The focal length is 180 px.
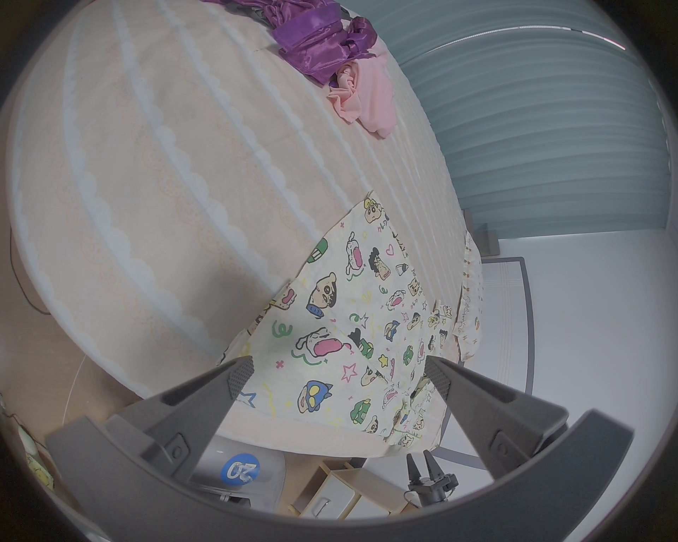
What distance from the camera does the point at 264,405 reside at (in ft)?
0.445

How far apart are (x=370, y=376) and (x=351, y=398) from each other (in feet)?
0.130

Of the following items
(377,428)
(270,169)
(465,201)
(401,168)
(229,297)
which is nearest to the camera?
(229,297)

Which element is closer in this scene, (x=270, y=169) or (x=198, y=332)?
(x=198, y=332)

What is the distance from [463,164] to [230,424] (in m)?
1.761

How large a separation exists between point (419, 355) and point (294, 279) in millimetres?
410

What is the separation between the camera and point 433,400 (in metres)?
0.556

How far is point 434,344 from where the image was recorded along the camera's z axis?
1.606 feet

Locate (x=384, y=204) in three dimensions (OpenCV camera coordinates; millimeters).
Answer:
(89, -125, 328)

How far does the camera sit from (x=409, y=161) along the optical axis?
0.456 metres

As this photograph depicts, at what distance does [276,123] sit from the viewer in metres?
0.175

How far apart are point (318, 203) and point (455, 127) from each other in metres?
1.466

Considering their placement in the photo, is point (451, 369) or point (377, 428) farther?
point (377, 428)

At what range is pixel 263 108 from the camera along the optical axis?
0.161 metres

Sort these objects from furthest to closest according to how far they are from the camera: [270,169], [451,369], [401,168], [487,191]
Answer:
[487,191] → [401,168] → [270,169] → [451,369]

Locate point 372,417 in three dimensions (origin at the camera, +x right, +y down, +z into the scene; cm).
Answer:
(6.2, 25.9, 26.7)

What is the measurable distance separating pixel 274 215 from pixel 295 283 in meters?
0.072

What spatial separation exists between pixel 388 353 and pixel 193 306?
1.003 feet

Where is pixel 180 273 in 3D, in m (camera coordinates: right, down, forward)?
(-0.119, 0.002, 0.113)

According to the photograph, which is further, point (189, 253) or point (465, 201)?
point (465, 201)

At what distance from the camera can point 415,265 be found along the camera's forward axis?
0.413 m

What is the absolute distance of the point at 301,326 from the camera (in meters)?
0.170

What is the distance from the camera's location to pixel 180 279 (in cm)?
11.3
